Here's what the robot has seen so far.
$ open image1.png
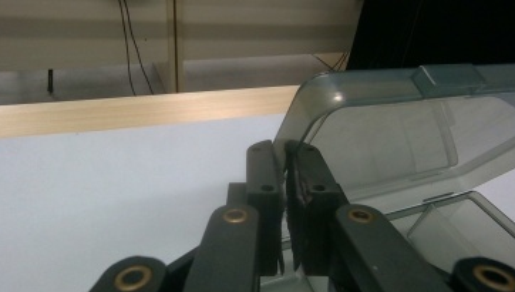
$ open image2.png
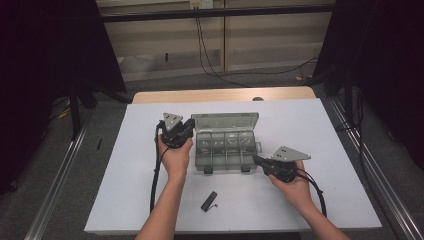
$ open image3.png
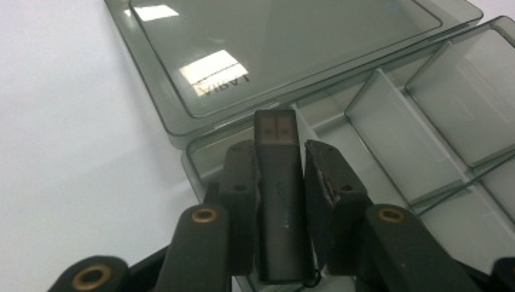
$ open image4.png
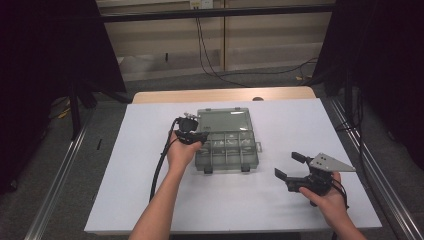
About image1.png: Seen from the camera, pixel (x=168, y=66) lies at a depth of 1.437 metres.
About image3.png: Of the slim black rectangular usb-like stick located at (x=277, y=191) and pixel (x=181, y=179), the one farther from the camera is pixel (x=181, y=179).
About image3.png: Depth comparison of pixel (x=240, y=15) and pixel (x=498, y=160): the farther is pixel (x=240, y=15).
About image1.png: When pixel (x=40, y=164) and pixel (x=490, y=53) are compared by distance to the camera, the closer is pixel (x=40, y=164).
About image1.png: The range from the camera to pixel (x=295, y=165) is 0.094 metres.
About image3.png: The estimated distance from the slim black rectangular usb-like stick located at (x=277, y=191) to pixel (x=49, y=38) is 0.173 metres.
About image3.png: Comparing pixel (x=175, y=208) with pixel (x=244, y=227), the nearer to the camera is pixel (x=244, y=227).
